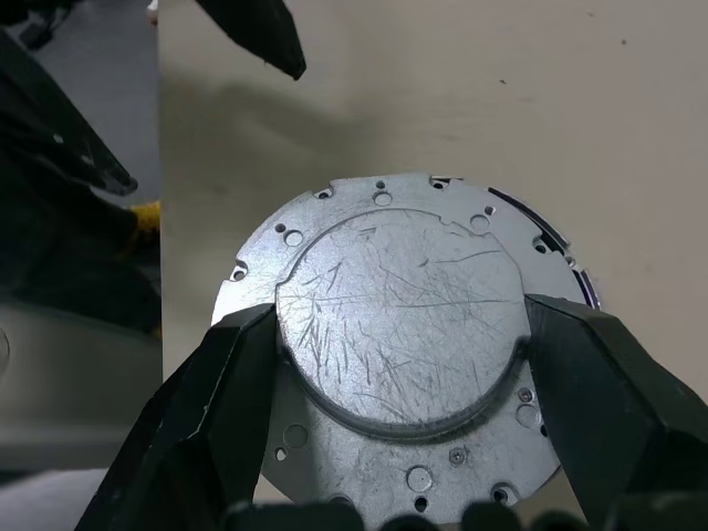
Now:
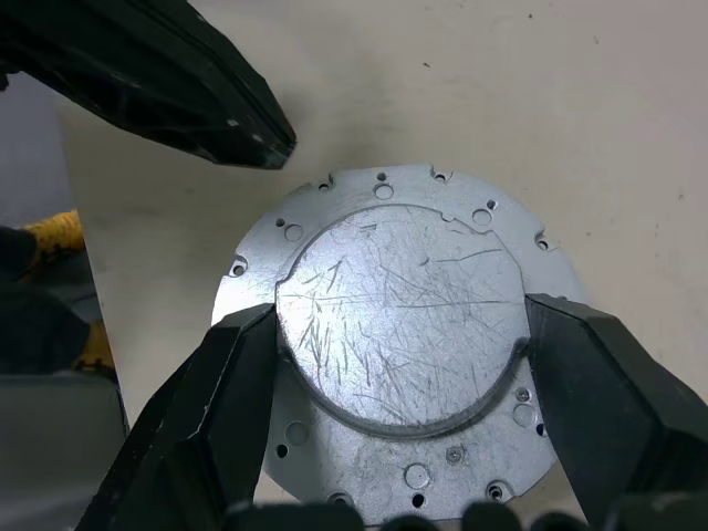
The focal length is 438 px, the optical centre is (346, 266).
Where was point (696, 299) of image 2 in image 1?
out of view
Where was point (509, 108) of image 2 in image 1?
[575, 123]
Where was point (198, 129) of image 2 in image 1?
moved
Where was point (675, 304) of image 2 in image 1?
out of view
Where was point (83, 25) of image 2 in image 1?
out of view
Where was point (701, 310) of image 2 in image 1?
out of view
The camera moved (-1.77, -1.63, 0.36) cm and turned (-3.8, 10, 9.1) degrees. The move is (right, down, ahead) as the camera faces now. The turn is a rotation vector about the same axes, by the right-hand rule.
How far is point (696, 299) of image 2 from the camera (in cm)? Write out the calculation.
Same point in image 1: out of view, so can't triangulate
Estimated depth ~ 15.2 cm
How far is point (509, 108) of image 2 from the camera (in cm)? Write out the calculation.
Same point in image 1: (575, 123)
Lens distortion: small
Corrected for the turn = (575, 123) rotated by (3.8, -10, -9.1) degrees = (464, 74)
Disparity in x = 464 - 509 = -45 px
Pixels from centre = 464 - 346 = 118 px
Depth = (focal length * move right - pixels from centre * move ahead) / disparity = (438 * (-1.77) - 118 * 0.36) / (-45) = (-775.26 - 42.48) / (-45) = -817.74 / (-45) = 18.2 cm
